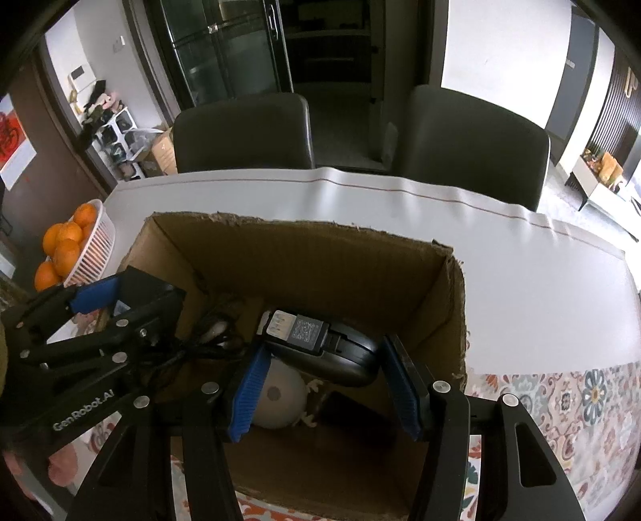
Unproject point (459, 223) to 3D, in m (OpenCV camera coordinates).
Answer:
(0.203, -0.079, 0.326)

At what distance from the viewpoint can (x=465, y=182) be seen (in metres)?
0.479

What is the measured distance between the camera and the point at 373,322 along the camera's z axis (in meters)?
0.250

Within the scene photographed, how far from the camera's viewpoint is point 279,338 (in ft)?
0.338

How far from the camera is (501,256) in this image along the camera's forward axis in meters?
0.293

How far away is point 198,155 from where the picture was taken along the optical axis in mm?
468

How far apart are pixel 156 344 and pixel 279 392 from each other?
0.123m

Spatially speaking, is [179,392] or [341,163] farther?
[341,163]

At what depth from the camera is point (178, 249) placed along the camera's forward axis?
209mm

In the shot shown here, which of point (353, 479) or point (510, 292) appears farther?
point (510, 292)

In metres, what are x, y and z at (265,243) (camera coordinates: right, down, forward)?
(-0.041, -0.023, 0.169)

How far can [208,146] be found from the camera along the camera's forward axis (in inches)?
17.76

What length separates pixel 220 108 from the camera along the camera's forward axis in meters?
0.397

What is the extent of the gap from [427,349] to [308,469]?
118mm

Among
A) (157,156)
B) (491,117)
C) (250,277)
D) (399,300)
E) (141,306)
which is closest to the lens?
(141,306)

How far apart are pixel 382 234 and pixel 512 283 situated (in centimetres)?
26.8

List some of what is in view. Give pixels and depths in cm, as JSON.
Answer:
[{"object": "rounded grey gadget", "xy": [332, 352], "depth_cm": 9.9}]

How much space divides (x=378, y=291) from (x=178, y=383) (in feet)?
0.740
